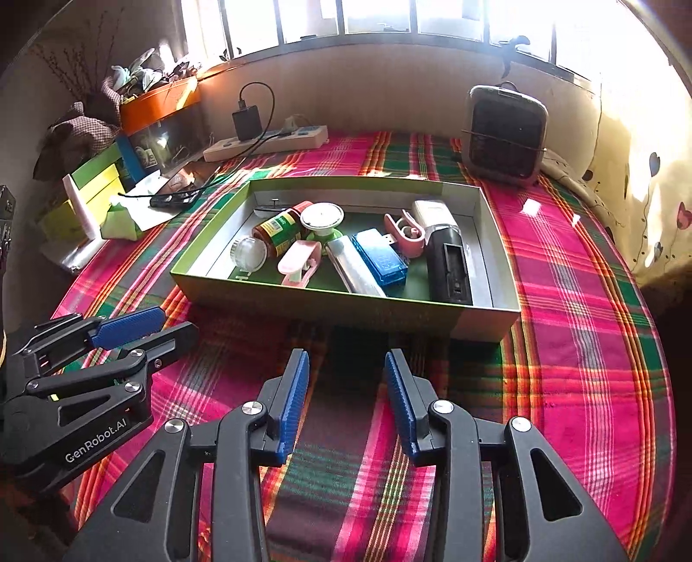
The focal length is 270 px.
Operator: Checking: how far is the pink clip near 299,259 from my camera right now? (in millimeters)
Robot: around 183 mm
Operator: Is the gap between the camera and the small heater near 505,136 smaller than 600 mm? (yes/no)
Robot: yes
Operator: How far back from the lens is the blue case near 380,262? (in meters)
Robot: around 0.187 m
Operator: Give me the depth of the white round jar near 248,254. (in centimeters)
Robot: around 20.0 cm
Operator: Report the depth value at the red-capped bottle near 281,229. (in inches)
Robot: around 8.0 in
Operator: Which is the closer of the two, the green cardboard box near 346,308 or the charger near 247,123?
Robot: the green cardboard box
